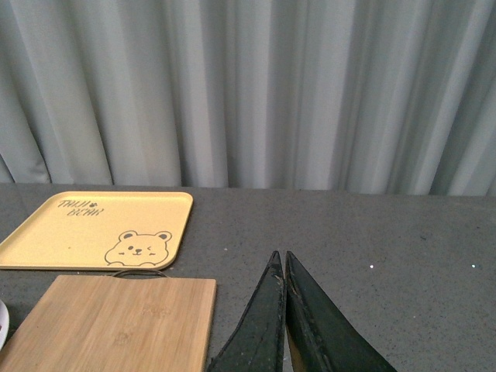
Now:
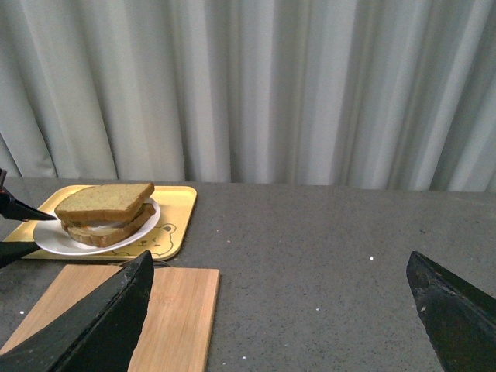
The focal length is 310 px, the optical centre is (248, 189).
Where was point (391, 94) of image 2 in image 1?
[391, 97]
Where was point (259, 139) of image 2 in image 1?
[256, 143]
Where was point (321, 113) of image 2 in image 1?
[319, 117]
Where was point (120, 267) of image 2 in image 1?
[114, 278]
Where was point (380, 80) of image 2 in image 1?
[379, 84]
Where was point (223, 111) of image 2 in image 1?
[220, 115]
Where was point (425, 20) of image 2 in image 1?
[425, 23]
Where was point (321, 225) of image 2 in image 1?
[320, 232]
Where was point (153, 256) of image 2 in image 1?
[148, 266]
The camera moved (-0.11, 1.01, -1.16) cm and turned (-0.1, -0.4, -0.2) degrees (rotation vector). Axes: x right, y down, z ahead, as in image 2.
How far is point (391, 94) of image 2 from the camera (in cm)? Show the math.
Match in image 1: (391, 97)
Lens distortion: small
With the camera's turn undone = (391, 97) rotated by (0.1, 0.4, 0.2) degrees = (394, 97)
Parallax in x = 394 - 391 = 3 px, too small to triangulate
Estimated depth ≈ 61.3 cm
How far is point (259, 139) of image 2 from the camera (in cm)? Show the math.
Match in image 1: (256, 143)
Lens distortion: small
With the camera's turn undone = (256, 143) rotated by (0.1, 0.4, 0.2) degrees = (258, 142)
Parallax in y = 142 - 139 = 3 px, too small to triangulate
Estimated depth ≈ 69.1 cm
